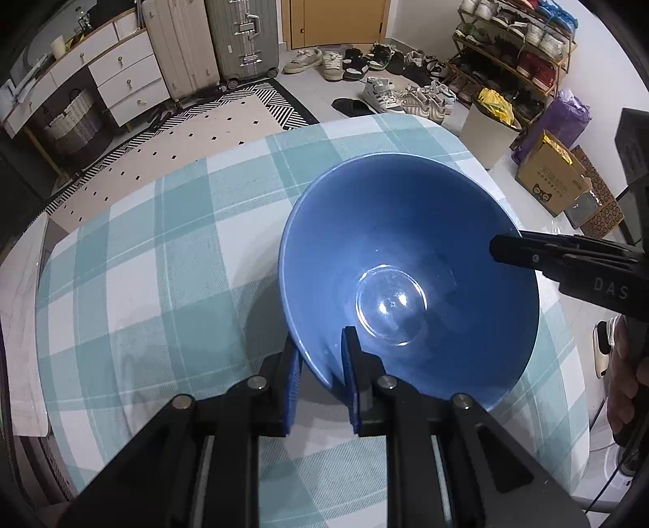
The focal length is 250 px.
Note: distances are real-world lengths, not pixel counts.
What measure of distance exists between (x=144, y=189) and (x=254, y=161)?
15.1 cm

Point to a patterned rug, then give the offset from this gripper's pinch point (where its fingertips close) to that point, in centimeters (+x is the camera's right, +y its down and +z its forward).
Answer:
(194,134), offset (-59.1, -66.3, 78.9)

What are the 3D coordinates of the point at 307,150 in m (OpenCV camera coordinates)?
(-0.018, -0.141, 0.269)

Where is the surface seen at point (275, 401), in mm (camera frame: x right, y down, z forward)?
(-16, 43, 73)

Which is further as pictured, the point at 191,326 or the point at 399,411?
the point at 191,326

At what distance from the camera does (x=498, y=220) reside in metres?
0.150

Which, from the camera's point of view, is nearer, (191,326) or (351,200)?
(351,200)

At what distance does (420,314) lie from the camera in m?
0.189

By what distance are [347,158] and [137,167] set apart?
44.17 inches

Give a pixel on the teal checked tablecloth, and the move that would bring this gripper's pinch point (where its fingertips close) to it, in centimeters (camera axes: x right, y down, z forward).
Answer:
(162, 252), offset (-16.4, -5.3, 8.6)

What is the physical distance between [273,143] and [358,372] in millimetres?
279

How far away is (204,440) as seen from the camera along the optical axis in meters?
0.062

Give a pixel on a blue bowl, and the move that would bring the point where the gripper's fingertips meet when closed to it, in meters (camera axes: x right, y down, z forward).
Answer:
(410, 280), offset (0.073, -0.027, 0.068)

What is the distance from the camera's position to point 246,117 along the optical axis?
960 mm

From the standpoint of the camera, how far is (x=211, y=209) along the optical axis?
236 millimetres

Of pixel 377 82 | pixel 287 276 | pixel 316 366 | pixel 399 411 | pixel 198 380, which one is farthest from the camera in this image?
pixel 377 82

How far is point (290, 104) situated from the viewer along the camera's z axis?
39.47 inches

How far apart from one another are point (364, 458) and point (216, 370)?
0.140 m

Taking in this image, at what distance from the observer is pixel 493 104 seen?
0.626 m

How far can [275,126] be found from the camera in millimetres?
929
